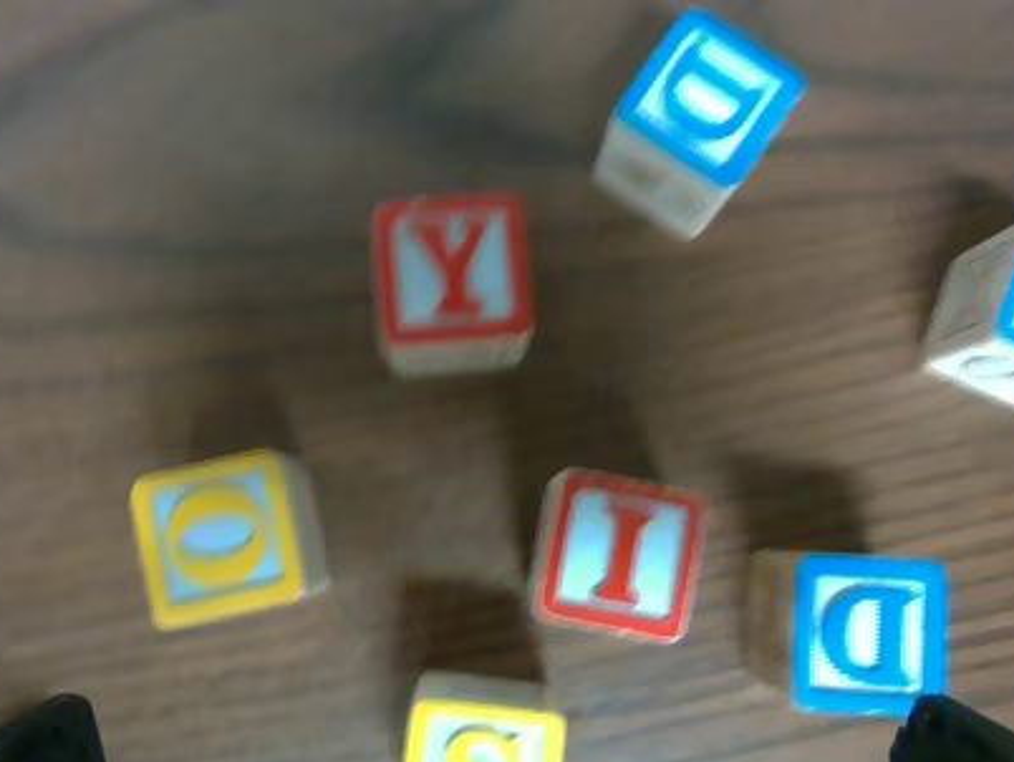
### What sign is the yellow block at pixel x=215, y=518's horizontal offset from centre if rightward counts as positive, positive or negative?
negative

### Quick one: tapping the red-faced block at pixel x=624, y=526 to move it nearer the yellow block at pixel x=215, y=518. right or left side, as seen in the image?
right

